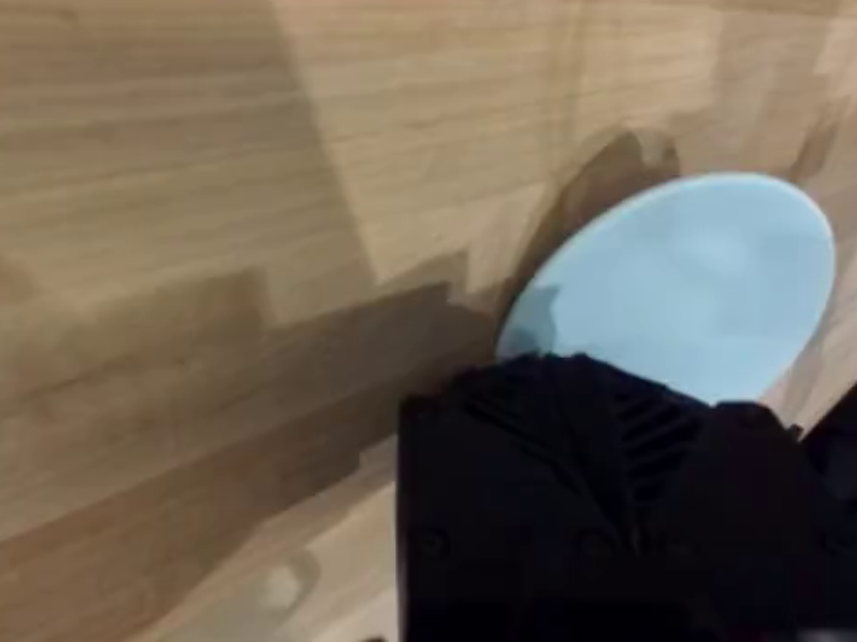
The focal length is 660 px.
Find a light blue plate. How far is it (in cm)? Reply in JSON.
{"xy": [682, 292], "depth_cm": 17.6}
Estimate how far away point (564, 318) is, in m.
0.17
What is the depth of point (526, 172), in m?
0.17
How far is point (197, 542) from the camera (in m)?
0.15
